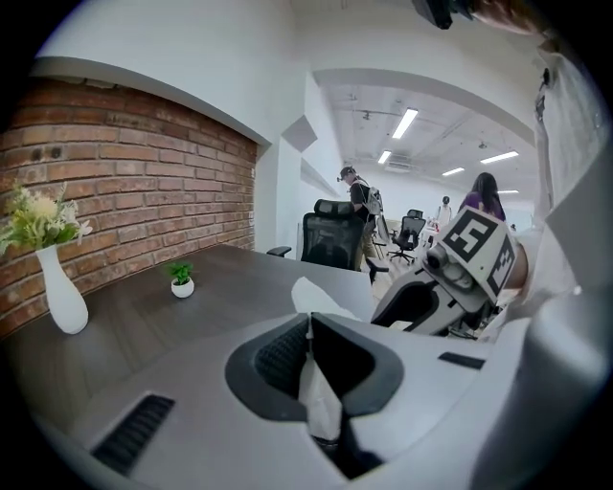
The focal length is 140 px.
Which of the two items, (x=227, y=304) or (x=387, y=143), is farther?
(x=387, y=143)

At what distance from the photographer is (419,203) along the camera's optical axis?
4.393 meters

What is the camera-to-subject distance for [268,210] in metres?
1.005

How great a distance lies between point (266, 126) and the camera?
0.760 meters

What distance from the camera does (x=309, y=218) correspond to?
1.254m

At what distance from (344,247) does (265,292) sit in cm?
86.3

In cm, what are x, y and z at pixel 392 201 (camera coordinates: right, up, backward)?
(326.5, 168.7, -484.3)

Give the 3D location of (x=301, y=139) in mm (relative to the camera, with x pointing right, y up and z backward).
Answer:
(-36, 865, -1009)

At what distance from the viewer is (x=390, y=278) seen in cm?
216.9

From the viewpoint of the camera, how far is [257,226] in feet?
3.491

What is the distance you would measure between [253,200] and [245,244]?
334mm

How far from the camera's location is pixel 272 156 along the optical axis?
35.27 inches

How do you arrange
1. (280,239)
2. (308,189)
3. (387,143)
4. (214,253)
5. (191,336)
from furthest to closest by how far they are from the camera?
1. (387,143)
2. (308,189)
3. (280,239)
4. (214,253)
5. (191,336)

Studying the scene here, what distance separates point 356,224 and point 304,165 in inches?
39.73

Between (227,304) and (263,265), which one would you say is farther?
(263,265)

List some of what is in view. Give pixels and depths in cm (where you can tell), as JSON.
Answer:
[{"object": "small potted plant", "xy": [181, 278], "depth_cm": 29.3}, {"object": "brick wall", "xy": [114, 191]}, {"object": "tissue", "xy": [320, 403]}]

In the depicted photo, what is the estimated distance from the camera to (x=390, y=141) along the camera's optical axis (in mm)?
3446

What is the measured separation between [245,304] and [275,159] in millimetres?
935
